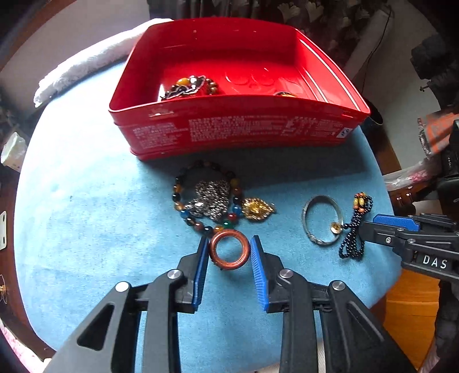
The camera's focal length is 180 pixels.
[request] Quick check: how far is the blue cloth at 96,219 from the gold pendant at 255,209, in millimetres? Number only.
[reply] 150
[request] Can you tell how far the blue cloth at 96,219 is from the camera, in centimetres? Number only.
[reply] 13.2
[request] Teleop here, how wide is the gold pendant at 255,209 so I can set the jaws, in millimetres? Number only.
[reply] 19
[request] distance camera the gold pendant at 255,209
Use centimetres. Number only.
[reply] 14.6
